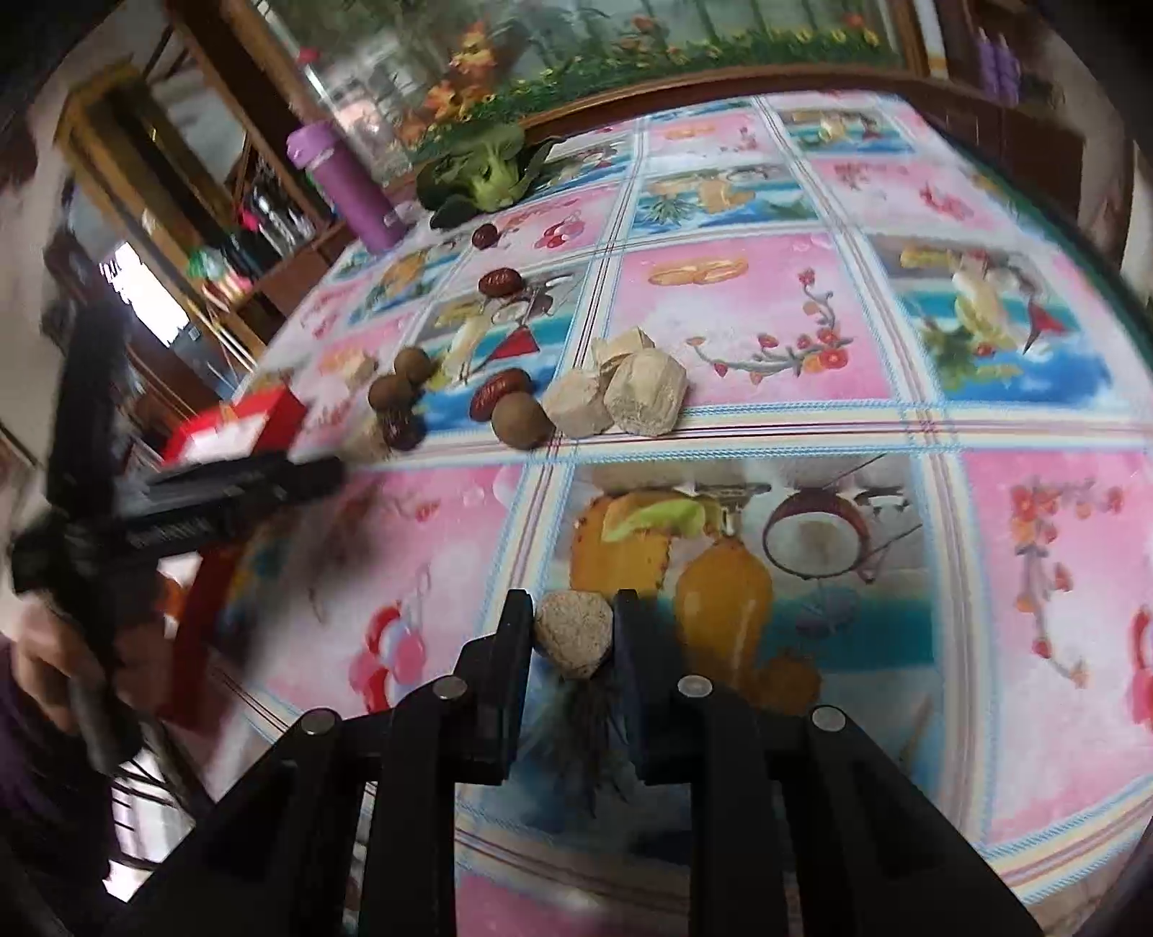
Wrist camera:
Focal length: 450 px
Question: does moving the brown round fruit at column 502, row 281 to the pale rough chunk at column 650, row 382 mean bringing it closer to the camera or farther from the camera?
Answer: Closer

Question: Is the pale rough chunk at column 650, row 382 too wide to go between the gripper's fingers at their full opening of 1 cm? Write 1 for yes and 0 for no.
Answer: 1

